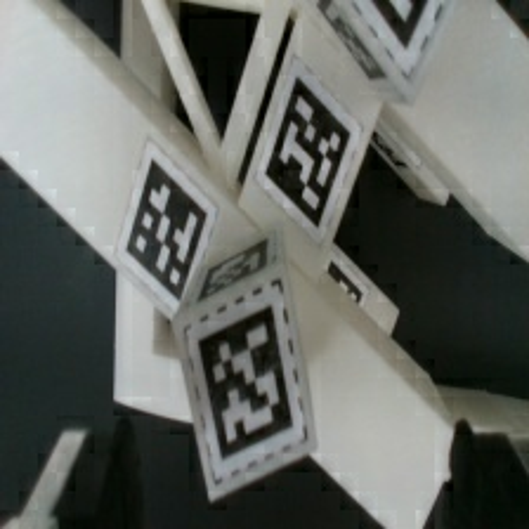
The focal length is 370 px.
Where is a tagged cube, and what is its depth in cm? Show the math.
Pixel: (246, 383)
Opposite edges: (187, 379), (300, 355)
Span in pixels = sqrt((300 - 187)^2 + (379 - 355)^2) = 116 px
Physical span: about 2.9 cm
Depth = focal length * physical span / span in pixels = 370 * 2.9 / 116 = 9.2 cm
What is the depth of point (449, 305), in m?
0.227
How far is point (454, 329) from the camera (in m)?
0.229
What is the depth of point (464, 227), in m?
0.221
